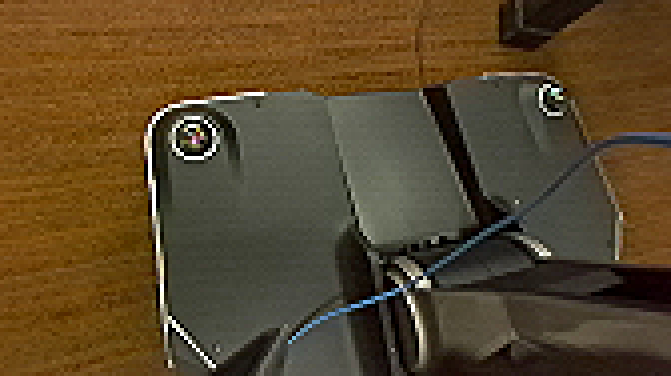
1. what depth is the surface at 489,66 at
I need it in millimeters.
about 895 mm
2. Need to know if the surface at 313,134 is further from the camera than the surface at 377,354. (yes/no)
yes
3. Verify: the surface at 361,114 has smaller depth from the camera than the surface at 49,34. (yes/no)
yes
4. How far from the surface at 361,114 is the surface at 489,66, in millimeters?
about 524 mm
